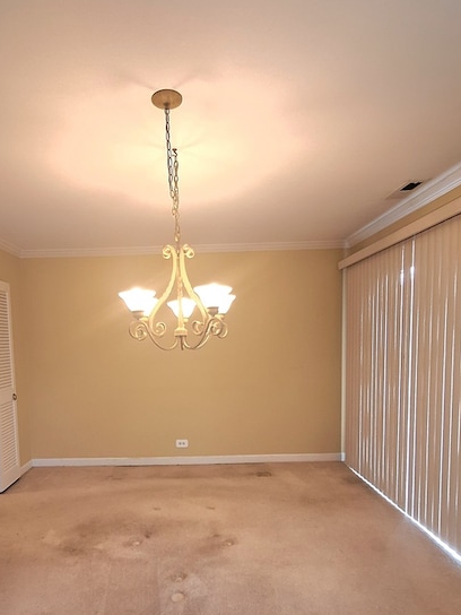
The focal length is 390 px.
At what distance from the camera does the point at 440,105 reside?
2.14 meters

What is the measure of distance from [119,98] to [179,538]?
2.72 meters

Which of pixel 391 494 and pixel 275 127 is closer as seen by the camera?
pixel 275 127

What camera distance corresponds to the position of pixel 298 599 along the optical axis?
6.68ft

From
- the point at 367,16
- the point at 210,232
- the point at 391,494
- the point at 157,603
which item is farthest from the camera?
the point at 210,232

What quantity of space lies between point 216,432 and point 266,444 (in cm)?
61

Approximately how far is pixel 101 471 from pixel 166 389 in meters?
1.21

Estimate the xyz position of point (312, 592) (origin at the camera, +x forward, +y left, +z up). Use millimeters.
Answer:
(2104, -472, -1660)

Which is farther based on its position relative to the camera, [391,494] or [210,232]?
[210,232]

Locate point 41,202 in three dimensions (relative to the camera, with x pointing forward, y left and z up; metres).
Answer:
(3.01, 1.47, 0.78)

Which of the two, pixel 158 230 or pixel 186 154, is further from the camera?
pixel 158 230

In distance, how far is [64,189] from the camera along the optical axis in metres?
2.78

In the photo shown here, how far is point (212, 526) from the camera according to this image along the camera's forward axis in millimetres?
2852

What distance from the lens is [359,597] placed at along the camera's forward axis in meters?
2.09

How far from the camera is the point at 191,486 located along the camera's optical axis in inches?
144

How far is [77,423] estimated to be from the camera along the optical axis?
14.2 feet

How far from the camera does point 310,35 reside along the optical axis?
161 cm

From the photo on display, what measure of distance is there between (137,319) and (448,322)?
2085 millimetres

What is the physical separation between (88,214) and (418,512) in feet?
11.7

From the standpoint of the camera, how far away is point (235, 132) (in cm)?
222

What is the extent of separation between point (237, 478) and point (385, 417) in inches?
61.5

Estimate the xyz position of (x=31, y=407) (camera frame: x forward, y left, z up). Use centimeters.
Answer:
(427, 239, -120)

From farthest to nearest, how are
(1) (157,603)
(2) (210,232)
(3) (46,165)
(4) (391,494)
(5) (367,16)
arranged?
1. (2) (210,232)
2. (4) (391,494)
3. (3) (46,165)
4. (1) (157,603)
5. (5) (367,16)
